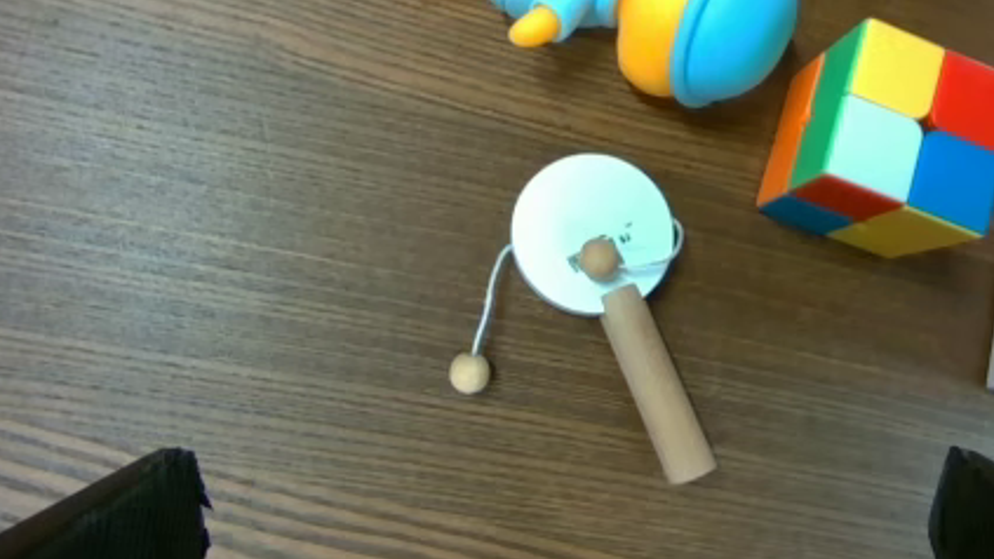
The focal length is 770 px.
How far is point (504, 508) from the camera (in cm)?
22.6
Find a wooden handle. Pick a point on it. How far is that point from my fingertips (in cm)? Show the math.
Where the fingertips would meet: at (566, 487), depth: about 9.5 cm
Wooden handle: at (673, 426), depth: about 21.9 cm
Ahead = object depth - fingertip depth = 21.9 - 9.5 = 12.4 cm
Right of the fingertips: about 2.9 cm
Down from the fingertips: about 2.6 cm
Total distance = sqrt(ahead^2 + right^2 + down^2) = sqrt(12.4^2 + 2.9^2 + 2.6^2) = 13.0 cm
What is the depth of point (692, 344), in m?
0.242
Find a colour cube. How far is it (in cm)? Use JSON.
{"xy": [887, 158], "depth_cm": 20.9}
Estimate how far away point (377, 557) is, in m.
0.219
